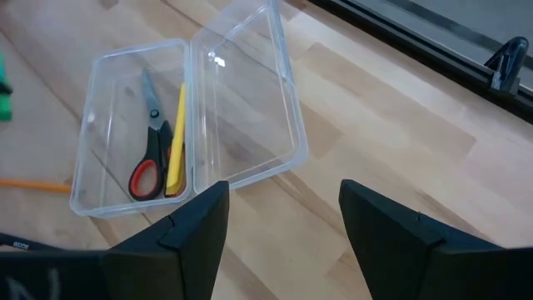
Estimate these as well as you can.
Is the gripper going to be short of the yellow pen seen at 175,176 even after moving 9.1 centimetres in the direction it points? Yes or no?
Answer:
Yes
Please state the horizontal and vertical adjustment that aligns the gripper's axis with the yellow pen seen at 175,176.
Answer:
Left by 10.8 centimetres and down by 7.4 centimetres
